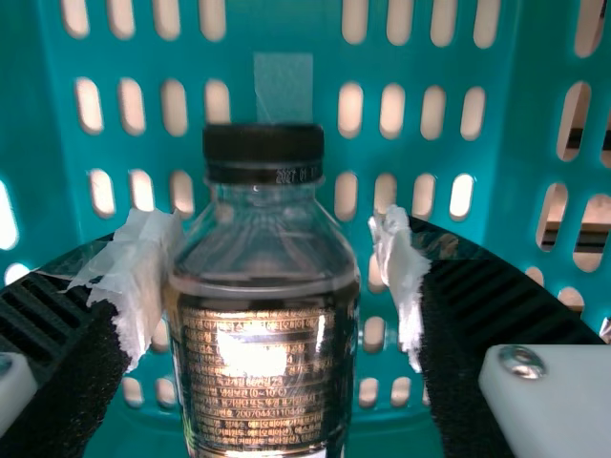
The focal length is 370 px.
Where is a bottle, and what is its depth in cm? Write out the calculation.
Location: (262, 293)
Edges: (166, 291), (358, 291)
Size in pixels = 358 - 166 = 192 px
Real size ≈ 6.0 cm
Depth = focal length × real size / size in pixels = 370 × 6.0 / 192 = 11.6 cm
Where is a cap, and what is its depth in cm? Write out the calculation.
Location: (242, 153)
Edges: (204, 154), (323, 154)
Size in pixels = 323 - 204 = 119 px
Real size ≈ 3.8 cm
Depth = focal length × real size / size in pixels = 370 × 3.8 / 119 = 11.8 cm
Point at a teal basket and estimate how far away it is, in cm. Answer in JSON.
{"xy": [442, 100], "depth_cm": 16.1}
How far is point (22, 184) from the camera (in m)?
0.14
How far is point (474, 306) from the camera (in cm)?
8.4
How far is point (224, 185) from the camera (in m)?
0.12
